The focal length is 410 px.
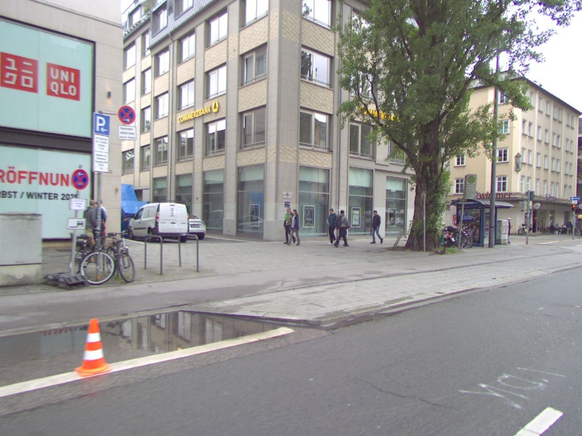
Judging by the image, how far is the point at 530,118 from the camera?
1800 inches

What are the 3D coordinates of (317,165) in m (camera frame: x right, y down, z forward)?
(1.55, -2.92, 24.22)

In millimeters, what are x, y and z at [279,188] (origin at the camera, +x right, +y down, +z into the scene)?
(-643, -1525, 21964)

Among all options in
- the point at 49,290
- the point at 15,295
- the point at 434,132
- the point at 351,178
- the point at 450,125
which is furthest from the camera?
the point at 351,178

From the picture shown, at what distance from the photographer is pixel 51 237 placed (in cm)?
1474

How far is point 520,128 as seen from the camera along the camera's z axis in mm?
44248

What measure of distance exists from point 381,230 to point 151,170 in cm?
1890

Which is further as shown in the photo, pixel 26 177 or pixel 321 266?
pixel 26 177

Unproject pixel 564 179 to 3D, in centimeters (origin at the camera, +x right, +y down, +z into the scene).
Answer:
(3436, -469, 5375)

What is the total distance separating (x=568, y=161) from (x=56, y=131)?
2358 inches

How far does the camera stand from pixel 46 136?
1452cm

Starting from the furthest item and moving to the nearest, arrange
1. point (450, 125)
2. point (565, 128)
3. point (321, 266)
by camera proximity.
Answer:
point (565, 128)
point (450, 125)
point (321, 266)

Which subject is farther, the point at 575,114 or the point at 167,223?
the point at 575,114

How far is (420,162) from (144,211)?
41.4 ft

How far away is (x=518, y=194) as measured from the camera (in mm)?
44465

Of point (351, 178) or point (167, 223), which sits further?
point (351, 178)

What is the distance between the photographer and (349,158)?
2578cm

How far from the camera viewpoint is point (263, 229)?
2287cm

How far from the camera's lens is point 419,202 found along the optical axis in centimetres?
1870

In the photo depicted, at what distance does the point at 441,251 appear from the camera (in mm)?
17889

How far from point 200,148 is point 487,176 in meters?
33.5

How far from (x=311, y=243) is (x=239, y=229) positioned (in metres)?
5.79

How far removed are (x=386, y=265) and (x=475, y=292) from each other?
3938 millimetres
